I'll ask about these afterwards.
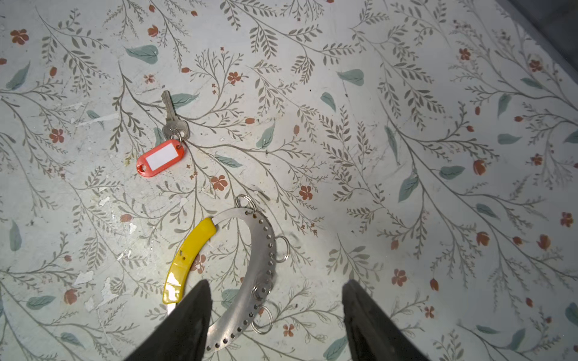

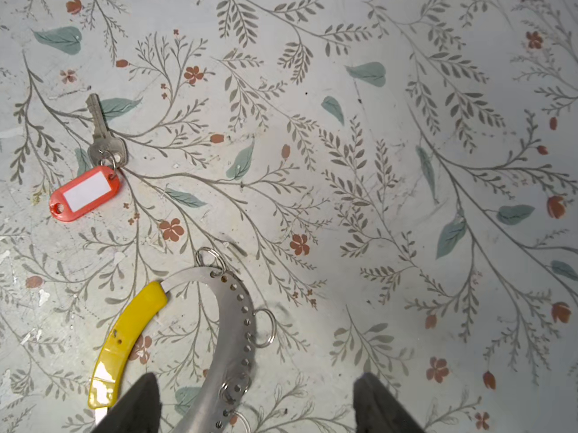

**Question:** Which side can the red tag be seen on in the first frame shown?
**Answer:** left

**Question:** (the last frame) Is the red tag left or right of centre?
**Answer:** left

